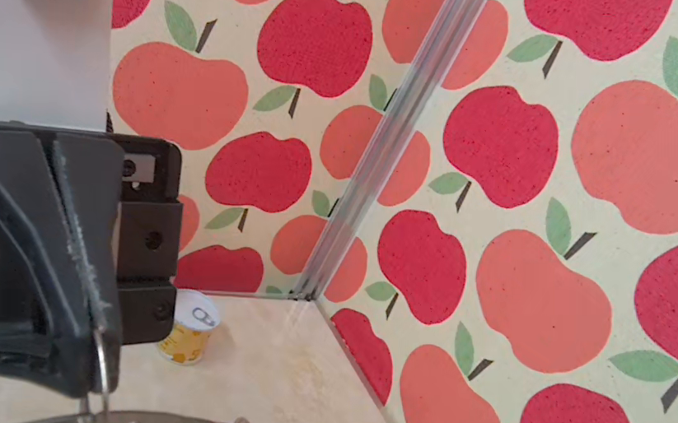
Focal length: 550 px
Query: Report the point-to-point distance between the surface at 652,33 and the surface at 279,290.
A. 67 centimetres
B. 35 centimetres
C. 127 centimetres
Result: A
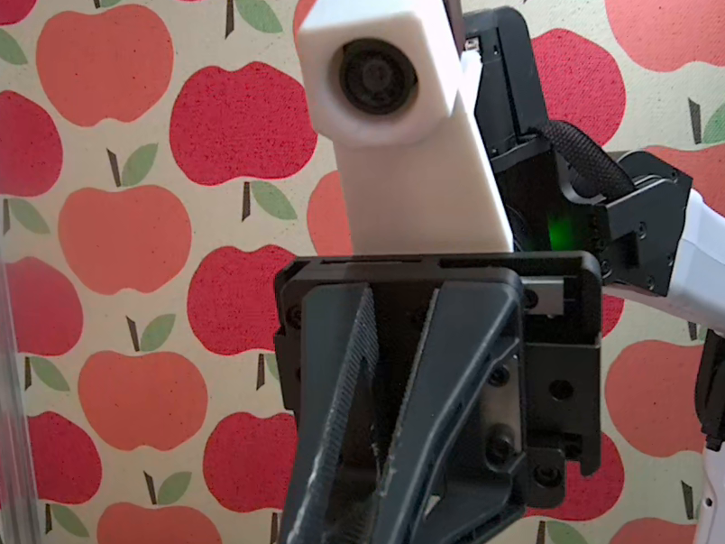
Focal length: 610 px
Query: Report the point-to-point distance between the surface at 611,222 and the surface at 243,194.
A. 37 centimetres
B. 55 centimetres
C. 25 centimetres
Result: B
